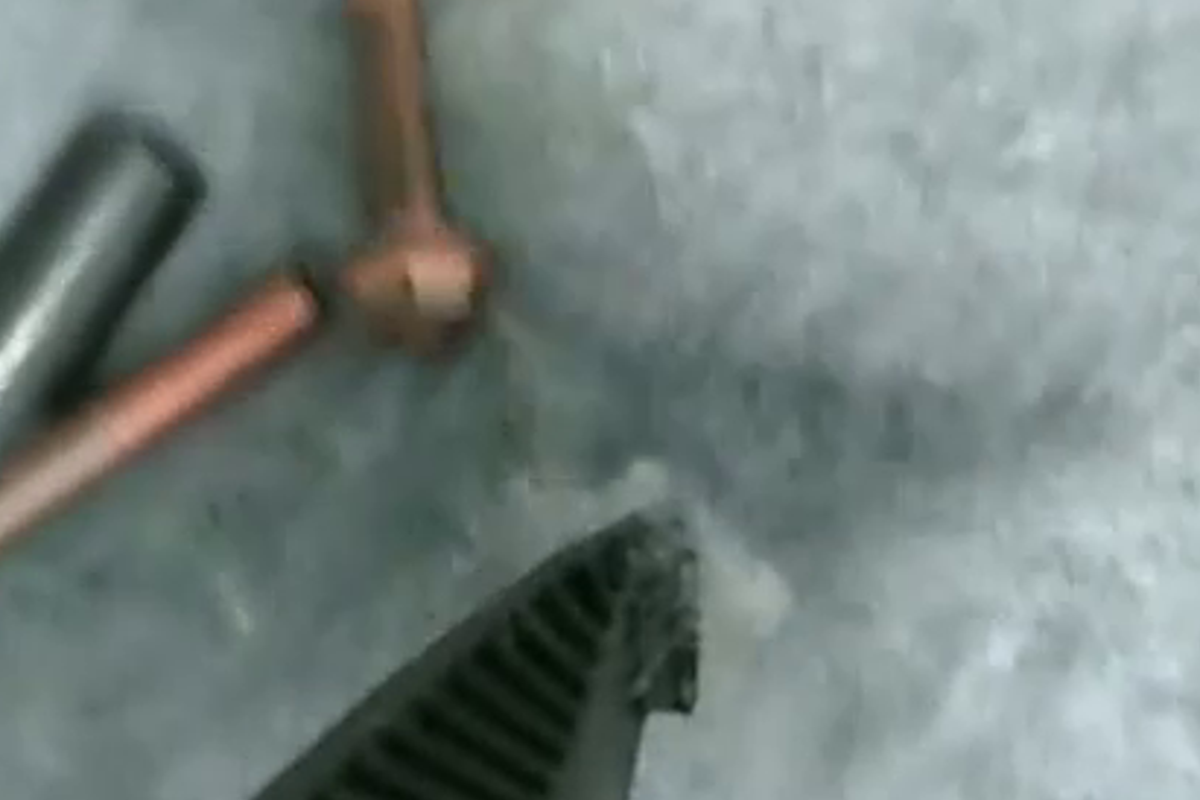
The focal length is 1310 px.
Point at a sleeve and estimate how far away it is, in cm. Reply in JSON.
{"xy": [71, 258], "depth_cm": 16.9}
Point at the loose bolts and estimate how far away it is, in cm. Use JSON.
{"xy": [383, 30], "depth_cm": 17.7}
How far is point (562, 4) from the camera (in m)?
0.18
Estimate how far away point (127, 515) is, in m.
0.17
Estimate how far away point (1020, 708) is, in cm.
15.9
